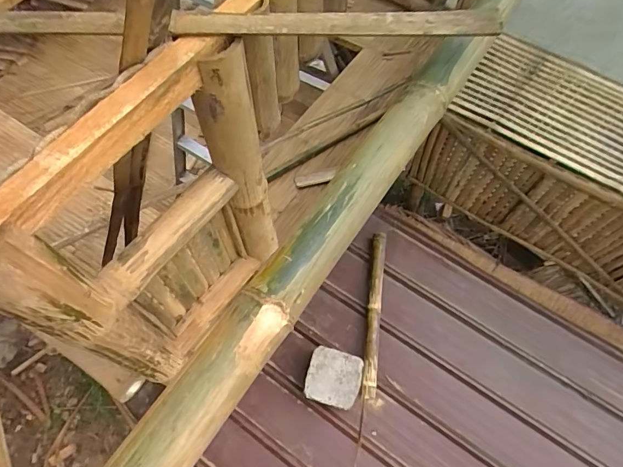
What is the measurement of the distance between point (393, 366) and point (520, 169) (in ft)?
3.65

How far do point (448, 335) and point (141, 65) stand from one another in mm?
1960

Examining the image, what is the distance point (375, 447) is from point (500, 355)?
74.7 cm

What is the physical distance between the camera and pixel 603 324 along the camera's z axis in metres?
2.19

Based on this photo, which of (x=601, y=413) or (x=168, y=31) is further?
(x=601, y=413)

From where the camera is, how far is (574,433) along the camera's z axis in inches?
74.80

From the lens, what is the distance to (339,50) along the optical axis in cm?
262.1

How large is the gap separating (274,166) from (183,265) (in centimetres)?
117.4

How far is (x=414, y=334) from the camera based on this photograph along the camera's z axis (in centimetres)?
214.0

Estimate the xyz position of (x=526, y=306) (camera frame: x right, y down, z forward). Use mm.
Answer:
(1124, 385, 2229)

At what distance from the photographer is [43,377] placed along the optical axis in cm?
241.7

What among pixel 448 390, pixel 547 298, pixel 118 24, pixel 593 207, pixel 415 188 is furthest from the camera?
pixel 415 188

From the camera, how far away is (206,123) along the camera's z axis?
705 millimetres

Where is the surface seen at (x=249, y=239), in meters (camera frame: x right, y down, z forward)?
(-0.164, 0.015, 1.097)

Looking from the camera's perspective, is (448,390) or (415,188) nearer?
(448,390)

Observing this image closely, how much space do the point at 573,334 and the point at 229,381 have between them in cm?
223.5

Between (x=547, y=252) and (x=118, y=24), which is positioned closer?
(x=118, y=24)

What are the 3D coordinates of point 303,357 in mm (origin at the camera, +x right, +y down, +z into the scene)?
(-40, 626, 2132)

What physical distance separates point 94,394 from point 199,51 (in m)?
2.44

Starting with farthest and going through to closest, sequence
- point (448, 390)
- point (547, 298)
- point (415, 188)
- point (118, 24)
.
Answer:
point (415, 188), point (547, 298), point (448, 390), point (118, 24)

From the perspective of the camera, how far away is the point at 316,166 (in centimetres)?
210.6

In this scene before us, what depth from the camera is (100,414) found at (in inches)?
92.21

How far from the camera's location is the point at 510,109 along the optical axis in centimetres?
194.5
